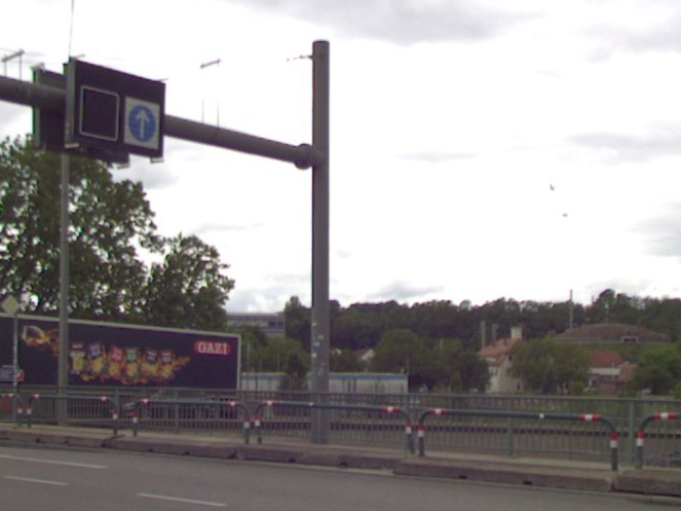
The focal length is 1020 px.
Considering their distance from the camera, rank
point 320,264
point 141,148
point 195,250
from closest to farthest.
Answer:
point 141,148, point 320,264, point 195,250

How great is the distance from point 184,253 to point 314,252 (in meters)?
35.0

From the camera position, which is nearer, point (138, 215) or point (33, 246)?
point (33, 246)

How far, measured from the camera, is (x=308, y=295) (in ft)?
66.2

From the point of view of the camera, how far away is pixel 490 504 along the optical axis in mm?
12576

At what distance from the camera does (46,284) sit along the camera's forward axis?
47.1m

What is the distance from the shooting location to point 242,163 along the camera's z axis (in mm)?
18997

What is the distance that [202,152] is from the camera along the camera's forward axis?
18.1 meters

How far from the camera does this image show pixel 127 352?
42699mm

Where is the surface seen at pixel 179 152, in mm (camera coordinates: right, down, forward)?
(-2656, -1635, 16946)

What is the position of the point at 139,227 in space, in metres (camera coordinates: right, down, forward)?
(-10.39, -1.35, 52.77)

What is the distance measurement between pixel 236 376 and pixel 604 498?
3565cm

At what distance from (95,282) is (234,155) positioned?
3478 centimetres

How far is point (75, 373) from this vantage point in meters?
40.7

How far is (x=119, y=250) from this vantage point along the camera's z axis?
5085 centimetres

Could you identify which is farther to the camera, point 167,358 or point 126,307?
point 126,307

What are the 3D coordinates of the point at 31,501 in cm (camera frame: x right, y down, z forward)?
(-387, 298, 1250)

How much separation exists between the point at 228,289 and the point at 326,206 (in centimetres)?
3515

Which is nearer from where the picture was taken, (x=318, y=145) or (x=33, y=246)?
(x=318, y=145)

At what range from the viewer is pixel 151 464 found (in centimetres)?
1815

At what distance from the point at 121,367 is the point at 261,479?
27731 millimetres

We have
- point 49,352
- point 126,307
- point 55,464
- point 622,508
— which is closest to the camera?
point 622,508

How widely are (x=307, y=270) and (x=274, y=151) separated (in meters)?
2.38
